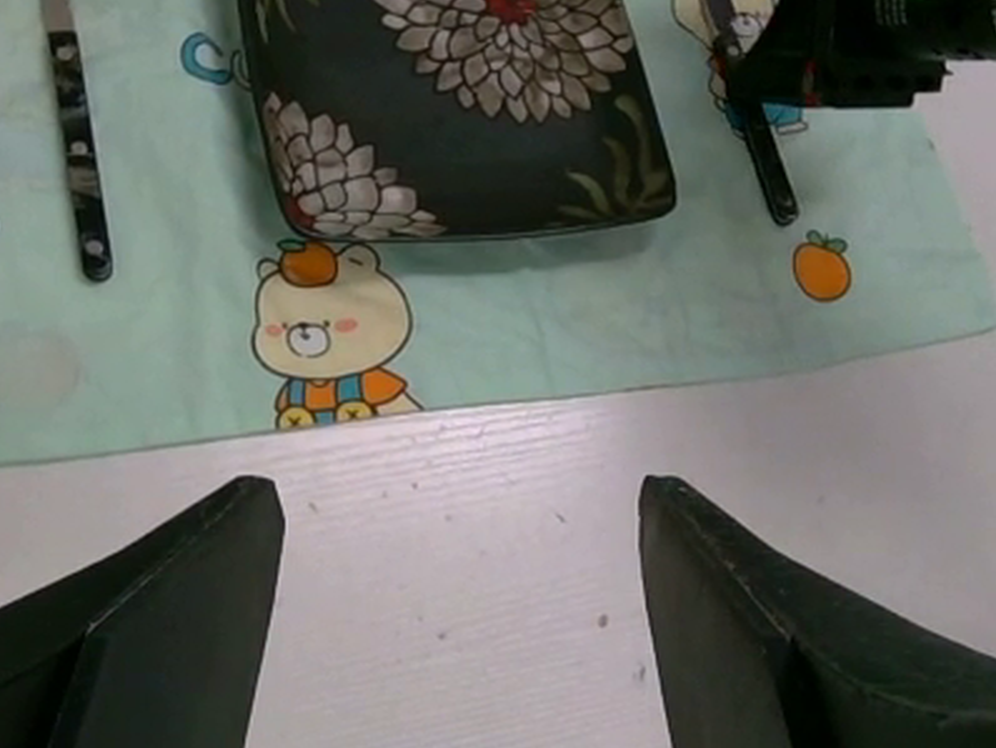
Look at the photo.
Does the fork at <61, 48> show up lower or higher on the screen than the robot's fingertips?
higher

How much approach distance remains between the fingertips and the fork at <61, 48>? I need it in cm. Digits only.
29.8

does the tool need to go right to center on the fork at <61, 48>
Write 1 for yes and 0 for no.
0

